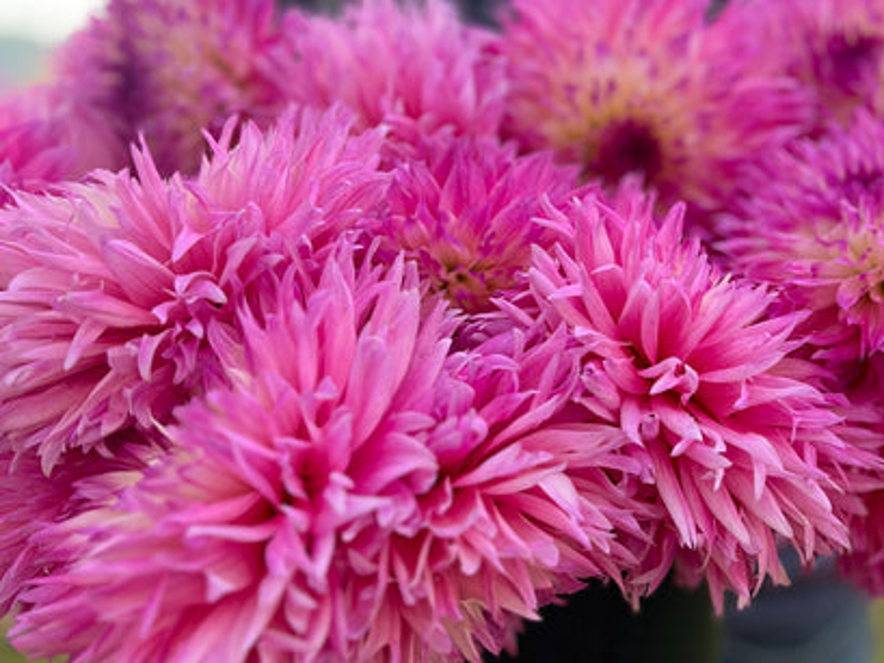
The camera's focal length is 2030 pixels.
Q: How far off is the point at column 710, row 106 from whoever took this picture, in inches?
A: Approx. 43.0 in.
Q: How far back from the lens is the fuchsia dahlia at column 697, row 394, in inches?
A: Approx. 36.4 in.
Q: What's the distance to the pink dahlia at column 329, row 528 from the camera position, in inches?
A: Approx. 33.5 in.
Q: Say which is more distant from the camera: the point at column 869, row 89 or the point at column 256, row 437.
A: The point at column 869, row 89.
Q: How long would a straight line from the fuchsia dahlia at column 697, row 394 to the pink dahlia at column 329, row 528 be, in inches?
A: Approx. 7.2 in.
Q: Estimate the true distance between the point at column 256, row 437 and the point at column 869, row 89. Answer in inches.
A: Approx. 16.6 in.
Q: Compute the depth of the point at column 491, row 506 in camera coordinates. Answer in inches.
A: Approx. 34.7 in.
